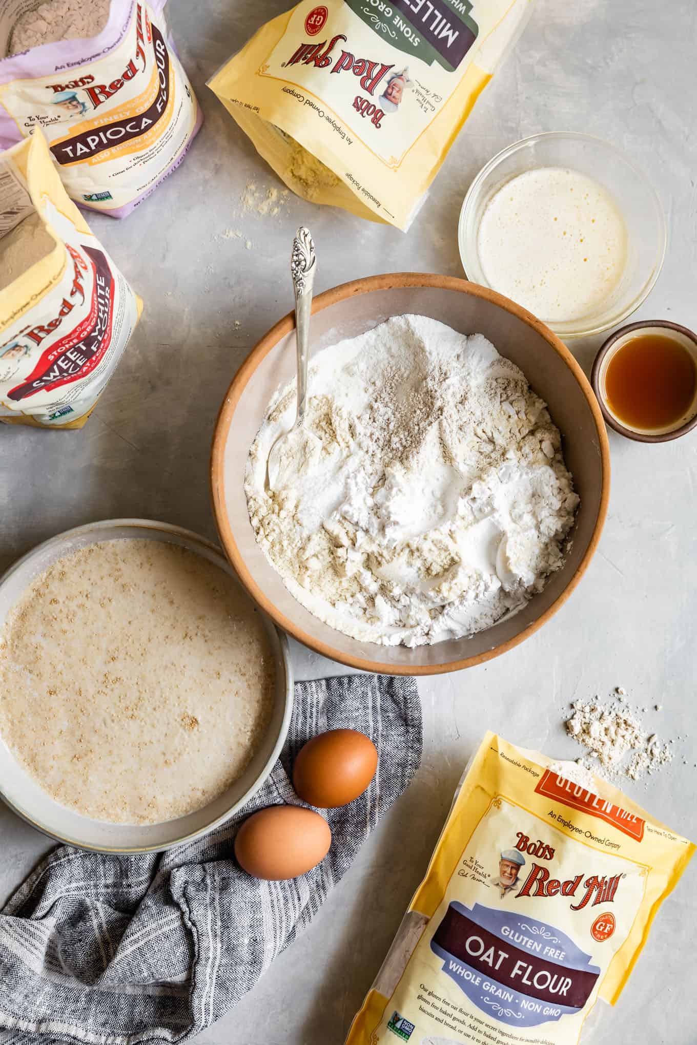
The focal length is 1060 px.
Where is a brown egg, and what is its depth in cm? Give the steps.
Position in the image: (282, 842)
Edges: (235, 852), (330, 832)
Span in pixels = sqrt((330 - 235)**2 + (852 - 832)**2) = 97 px
Real span ~ 5.9 cm
Depth = focal length * real span / span in pixels = 1060 * 5.9 / 97 = 64.5 cm
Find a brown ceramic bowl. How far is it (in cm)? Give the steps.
Position in the image: (352, 323)
Edges: (252, 596), (550, 332)
Span in pixels = sqrt((550 - 252)**2 + (596 - 332)**2) = 398 px
Real span ~ 22.9 cm
Depth = focal length * real span / span in pixels = 1060 * 22.9 / 398 = 61.0 cm
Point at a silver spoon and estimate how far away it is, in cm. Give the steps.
Position in the image: (296, 434)
Edges: (285, 484), (308, 229)
Span in pixels = sqrt((308 - 285)**2 + (484 - 229)**2) = 256 px
Real span ~ 14.6 cm
Depth = focal length * real span / span in pixels = 1060 * 14.6 / 256 = 60.5 cm
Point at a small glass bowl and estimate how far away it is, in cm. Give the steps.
Position in the image: (623, 194)
Edges: (493, 157), (658, 272)
Span in pixels = sqrt((658 - 493)**2 + (272 - 157)**2) = 201 px
Real span ~ 13.1 cm
Depth = focal length * real span / span in pixels = 1060 * 13.1 / 201 = 69.1 cm
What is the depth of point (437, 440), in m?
0.61
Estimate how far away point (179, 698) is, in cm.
64.9
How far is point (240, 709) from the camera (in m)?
0.65
